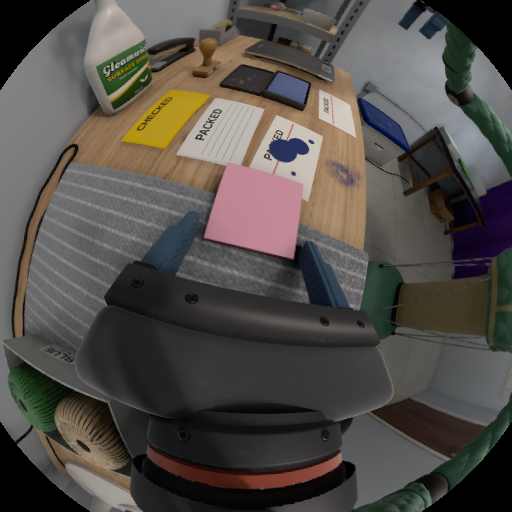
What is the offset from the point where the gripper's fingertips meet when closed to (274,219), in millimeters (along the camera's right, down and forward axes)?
(19, -15, 3)

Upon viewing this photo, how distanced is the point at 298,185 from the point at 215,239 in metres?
0.094

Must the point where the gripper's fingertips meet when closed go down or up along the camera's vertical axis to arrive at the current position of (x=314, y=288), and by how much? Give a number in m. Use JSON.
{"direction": "down", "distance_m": 0.039}

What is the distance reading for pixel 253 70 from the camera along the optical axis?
0.226 metres

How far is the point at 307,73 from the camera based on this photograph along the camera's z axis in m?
0.264

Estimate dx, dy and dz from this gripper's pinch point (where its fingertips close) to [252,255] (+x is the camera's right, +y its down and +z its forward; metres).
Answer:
(0.000, 0.016, 0.005)

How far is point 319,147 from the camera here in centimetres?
21.6

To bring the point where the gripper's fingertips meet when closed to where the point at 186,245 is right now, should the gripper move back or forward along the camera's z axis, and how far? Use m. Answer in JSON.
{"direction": "back", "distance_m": 0.036}

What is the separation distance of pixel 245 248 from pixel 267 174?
7.4 cm

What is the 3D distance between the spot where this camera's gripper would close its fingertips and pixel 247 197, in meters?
0.034

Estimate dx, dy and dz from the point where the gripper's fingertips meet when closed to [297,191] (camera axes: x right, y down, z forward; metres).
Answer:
(0.043, -0.045, 0.012)

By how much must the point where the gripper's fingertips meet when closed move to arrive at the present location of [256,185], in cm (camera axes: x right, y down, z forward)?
(0.4, -4.7, 0.5)

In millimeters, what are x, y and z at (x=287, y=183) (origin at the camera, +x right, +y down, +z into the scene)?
(30, -69, 163)

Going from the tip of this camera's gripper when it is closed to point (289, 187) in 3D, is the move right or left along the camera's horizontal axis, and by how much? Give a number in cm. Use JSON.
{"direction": "right", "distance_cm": 3.5}

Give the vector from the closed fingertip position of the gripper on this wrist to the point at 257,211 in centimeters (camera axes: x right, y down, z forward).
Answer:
(0.5, -2.1, 0.1)

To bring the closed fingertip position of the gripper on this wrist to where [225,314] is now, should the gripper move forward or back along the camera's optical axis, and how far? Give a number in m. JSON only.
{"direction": "back", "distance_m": 0.095}

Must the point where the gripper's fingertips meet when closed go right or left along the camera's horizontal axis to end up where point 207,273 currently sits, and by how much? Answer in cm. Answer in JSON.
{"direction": "left", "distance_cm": 3.6}

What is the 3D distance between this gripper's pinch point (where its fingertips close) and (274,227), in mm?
21

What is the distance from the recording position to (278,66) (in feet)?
0.817

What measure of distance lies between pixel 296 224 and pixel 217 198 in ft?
0.237
